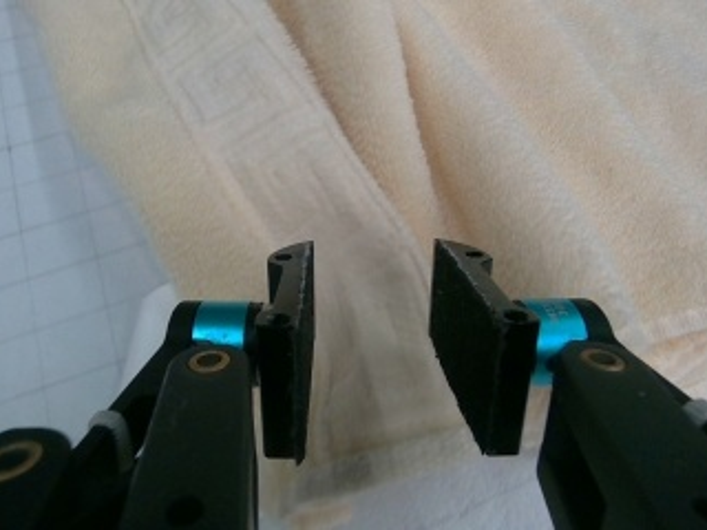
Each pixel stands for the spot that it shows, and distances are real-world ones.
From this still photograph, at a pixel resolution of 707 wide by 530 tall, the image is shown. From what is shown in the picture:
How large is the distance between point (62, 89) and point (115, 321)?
9.8 cm

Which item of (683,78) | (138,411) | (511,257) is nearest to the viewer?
(138,411)

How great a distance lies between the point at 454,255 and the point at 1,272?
15.4 centimetres

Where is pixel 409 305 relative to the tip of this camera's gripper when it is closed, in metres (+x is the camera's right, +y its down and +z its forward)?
(0.013, 0.005, 0.020)

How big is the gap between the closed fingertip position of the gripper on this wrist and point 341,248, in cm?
2.4

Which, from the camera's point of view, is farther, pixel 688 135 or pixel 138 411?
pixel 688 135

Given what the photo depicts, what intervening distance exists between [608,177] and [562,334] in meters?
0.138

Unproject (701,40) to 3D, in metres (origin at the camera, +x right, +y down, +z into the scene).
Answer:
(0.157, -0.102, 0.226)

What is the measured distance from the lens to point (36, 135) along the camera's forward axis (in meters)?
0.180

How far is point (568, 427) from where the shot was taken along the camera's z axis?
2.62 inches

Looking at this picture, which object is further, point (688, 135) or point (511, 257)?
point (688, 135)

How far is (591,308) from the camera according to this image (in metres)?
0.082

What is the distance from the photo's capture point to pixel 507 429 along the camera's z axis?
0.079 metres

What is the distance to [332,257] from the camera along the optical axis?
0.434 feet

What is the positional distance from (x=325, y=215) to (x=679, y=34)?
202 mm

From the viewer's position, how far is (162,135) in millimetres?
145

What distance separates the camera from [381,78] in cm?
18.2

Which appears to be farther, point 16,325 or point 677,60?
point 677,60

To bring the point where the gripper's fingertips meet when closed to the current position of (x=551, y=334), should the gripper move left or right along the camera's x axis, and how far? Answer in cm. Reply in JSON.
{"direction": "right", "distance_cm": 2.9}

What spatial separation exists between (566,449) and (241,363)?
0.046 meters

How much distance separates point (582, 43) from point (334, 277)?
17.3 cm

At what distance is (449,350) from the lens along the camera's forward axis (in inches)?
3.79

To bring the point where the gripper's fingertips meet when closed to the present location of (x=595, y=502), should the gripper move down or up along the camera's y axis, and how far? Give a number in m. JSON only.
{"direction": "down", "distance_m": 0.024}

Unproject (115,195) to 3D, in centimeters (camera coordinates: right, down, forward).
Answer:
(-8.8, -2.6, 17.3)

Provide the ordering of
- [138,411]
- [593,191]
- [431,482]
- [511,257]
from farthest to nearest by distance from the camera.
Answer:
[593,191] → [511,257] → [431,482] → [138,411]

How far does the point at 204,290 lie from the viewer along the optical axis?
0.122 metres

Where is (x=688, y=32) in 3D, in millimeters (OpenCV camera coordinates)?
(152, -107, 227)
